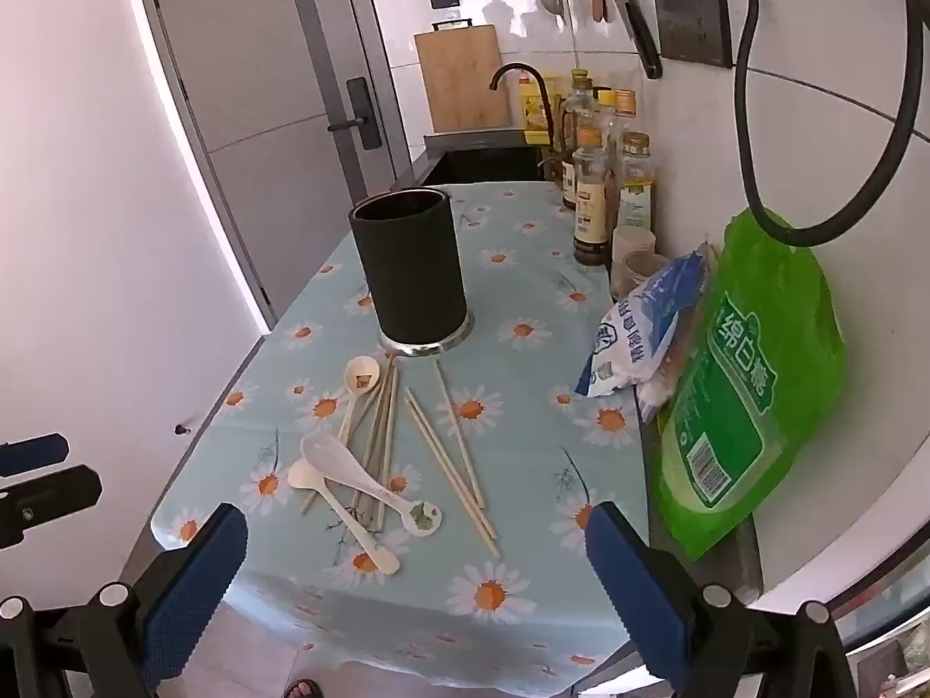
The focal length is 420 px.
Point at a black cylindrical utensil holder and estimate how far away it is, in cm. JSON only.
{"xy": [404, 232], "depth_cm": 38.0}
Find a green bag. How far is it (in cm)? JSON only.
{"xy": [762, 378], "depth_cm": 17.5}
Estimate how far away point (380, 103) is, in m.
1.188
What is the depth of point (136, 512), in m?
1.402
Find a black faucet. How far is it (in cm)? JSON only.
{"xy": [504, 68], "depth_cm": 86.2}
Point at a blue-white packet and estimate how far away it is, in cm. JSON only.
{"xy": [637, 331], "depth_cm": 36.1}
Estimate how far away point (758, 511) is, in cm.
20.8
